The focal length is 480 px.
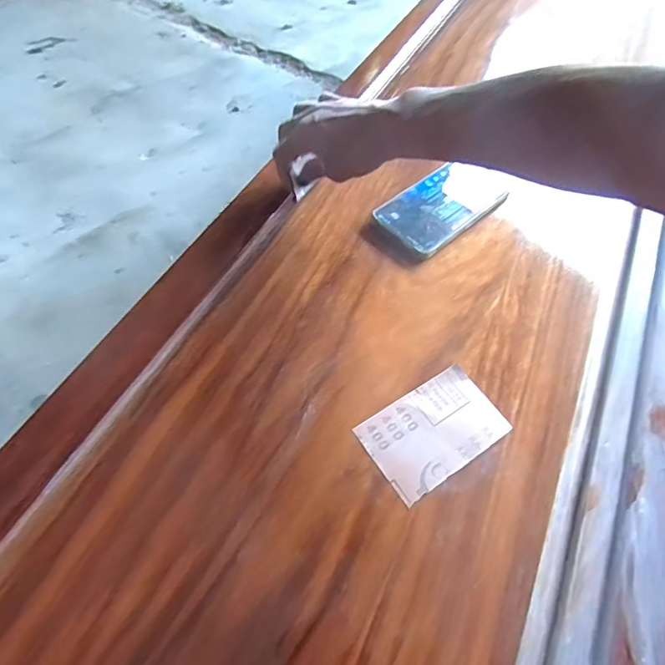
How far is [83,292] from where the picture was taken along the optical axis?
0.73 meters

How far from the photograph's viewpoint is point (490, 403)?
41.0 centimetres

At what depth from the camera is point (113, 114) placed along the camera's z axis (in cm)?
93.4

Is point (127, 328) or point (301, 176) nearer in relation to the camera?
point (127, 328)

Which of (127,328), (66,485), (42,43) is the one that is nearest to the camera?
(66,485)

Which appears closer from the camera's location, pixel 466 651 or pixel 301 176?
pixel 466 651

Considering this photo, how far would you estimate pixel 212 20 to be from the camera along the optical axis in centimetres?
117.6

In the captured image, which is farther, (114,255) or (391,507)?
(114,255)

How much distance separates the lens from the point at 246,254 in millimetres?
485

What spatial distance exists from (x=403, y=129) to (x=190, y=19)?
1064 mm

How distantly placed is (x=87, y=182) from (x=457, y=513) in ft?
2.67

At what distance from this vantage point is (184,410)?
15.21 inches

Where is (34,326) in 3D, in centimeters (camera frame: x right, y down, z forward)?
(-43.0, -0.9, 69.5)

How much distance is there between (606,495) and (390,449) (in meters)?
0.17

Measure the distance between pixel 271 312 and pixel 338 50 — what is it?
0.96m

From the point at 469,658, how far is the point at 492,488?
11.4 cm

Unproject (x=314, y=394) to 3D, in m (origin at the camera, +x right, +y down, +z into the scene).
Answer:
(-0.015, 0.052, 0.402)

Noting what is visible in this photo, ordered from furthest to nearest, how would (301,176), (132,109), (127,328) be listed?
(132,109)
(301,176)
(127,328)

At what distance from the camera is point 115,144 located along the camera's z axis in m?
0.90

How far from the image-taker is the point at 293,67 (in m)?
1.10

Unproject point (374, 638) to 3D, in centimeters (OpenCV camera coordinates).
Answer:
(2.8, 20.0, 31.4)

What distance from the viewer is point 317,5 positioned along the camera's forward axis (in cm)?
125.8

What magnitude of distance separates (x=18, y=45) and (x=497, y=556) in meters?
1.34
